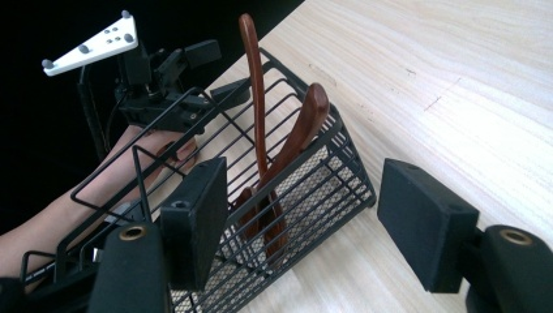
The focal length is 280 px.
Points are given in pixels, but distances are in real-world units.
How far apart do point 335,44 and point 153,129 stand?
24.1cm

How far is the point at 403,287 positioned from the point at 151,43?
38.98 inches

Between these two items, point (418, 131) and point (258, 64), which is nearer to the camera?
point (258, 64)

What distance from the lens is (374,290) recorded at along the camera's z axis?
214 mm

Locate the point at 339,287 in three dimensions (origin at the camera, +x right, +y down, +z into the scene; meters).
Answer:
(0.051, 0.105, 0.226)

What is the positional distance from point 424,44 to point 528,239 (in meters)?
0.290

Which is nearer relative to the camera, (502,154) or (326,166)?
(502,154)

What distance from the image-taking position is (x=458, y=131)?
240 millimetres

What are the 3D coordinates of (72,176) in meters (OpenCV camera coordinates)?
(-0.804, 0.080, 1.111)

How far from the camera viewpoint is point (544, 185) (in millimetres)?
196

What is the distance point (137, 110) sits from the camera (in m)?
0.268

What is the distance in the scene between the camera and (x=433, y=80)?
27.3cm

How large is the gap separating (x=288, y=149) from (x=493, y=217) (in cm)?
16.5

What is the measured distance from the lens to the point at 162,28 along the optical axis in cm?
91.1

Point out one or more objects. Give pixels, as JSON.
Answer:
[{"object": "basket", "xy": [298, 196]}]

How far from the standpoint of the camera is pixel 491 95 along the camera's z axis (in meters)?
0.241

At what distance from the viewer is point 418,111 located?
265 millimetres

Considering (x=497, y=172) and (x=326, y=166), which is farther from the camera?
(x=326, y=166)
